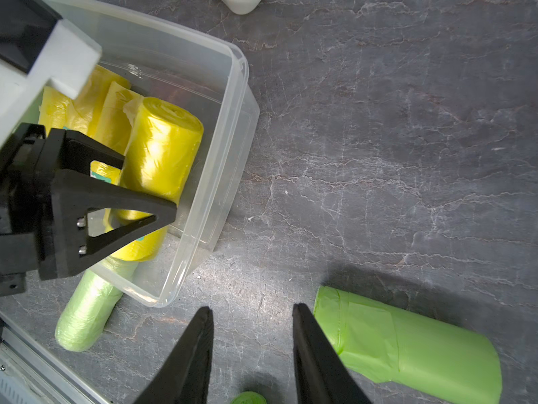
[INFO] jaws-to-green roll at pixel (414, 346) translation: 0.123 meters right, 0.083 meters down, 0.044 meters forward
